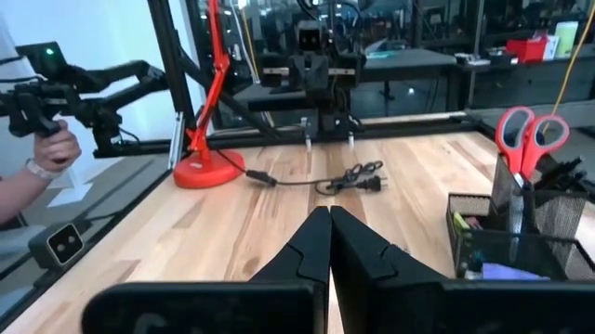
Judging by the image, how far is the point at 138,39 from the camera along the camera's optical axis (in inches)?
93.61

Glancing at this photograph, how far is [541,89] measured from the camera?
9.894 ft

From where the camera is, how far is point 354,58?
0.556m

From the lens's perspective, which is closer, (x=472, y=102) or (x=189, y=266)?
(x=189, y=266)

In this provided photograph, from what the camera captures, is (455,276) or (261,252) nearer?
(455,276)

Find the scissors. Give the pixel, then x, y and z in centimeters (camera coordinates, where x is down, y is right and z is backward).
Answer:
[522, 130], at (-4.7, 26.8, -36.5)

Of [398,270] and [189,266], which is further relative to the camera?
[189,266]

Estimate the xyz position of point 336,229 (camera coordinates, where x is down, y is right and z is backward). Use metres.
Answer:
(0.017, 0.009, -0.086)

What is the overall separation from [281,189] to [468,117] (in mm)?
546

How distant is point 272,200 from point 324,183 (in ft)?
0.339

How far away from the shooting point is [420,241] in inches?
15.37

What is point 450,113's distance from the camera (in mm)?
847

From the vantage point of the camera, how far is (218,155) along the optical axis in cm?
65.4

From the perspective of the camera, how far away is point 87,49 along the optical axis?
1976 mm

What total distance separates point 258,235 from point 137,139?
550mm

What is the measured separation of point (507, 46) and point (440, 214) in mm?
2360

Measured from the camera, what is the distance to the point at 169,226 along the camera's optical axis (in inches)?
18.44

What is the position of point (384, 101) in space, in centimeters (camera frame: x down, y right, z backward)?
(-73.0, 88.5, -328.2)
